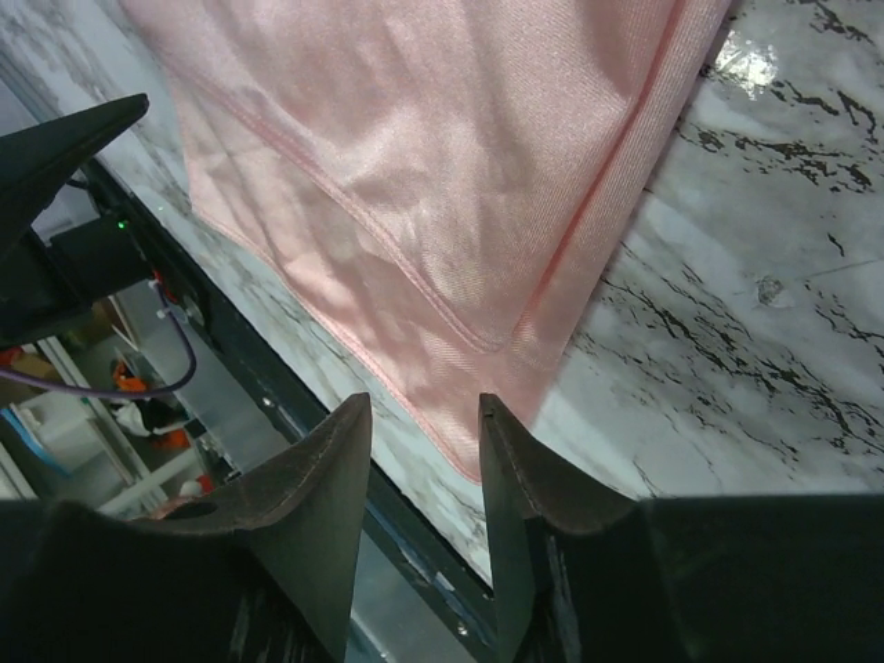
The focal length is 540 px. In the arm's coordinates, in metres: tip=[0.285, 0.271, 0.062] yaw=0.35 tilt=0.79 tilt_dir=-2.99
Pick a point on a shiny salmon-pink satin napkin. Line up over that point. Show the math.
Shiny salmon-pink satin napkin: pixel (434, 165)
Where the gripper would land: (526, 326)
Gap right in the image ≈ -0.039 m
Gap up in the image ≈ 0.042 m
Image right, in the arm's axes = (cos(yaw), sin(yaw)) = (cos(0.35), sin(0.35)) = (0.939, 0.343)
Image up, in the arm's axes = (-sin(yaw), cos(yaw)) = (-0.343, 0.939)
Move = gap right · image right + gap up · image up = -0.039 · (0.939, 0.343) + 0.042 · (-0.343, 0.939) = (-0.051, 0.026) m
New position = tip + move = (0.285, 0.271) + (-0.051, 0.026) = (0.234, 0.297) m
Distance to move = √((-0.051)² + 0.026²) = 0.057 m
Lined up to begin with (within 0.02 m)? 0.057 ≥ 0.02, so no
